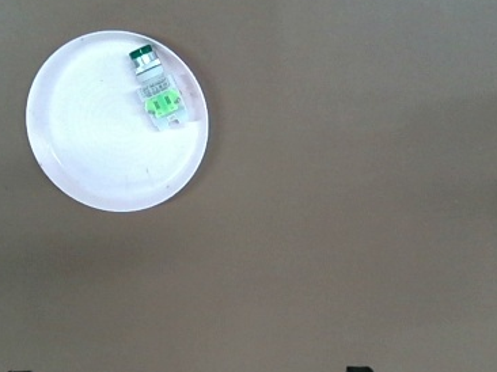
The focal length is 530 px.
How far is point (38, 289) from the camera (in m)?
0.60
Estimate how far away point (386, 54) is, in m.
0.54
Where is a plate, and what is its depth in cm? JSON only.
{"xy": [97, 144], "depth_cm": 55.3}
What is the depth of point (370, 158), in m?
0.56
